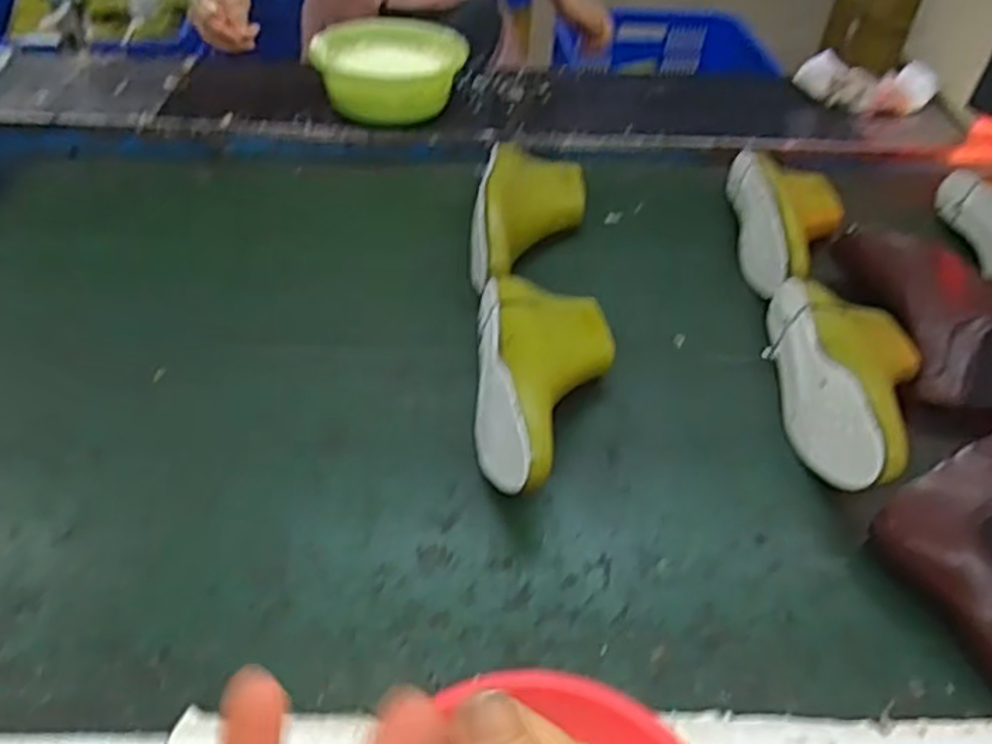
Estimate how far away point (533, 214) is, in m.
0.85
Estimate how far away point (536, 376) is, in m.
0.67
